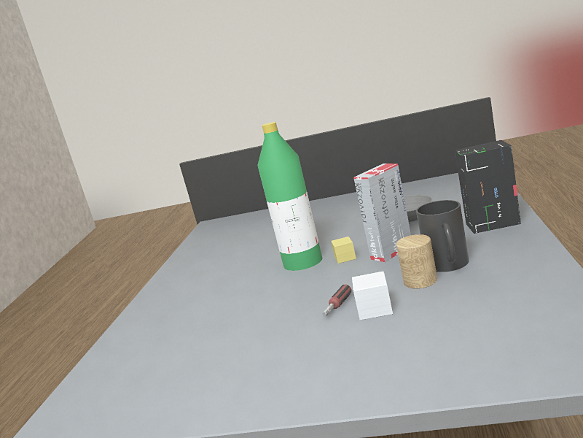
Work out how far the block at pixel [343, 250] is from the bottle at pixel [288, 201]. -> They're about 6.1 inches apart.
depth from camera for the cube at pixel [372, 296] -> I'd estimate 37.2 inches.
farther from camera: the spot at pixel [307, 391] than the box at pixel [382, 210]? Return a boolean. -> false
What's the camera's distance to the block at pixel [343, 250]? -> I'd estimate 47.6 inches.
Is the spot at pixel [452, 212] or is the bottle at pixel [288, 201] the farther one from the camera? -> The bottle at pixel [288, 201] lies farther out.
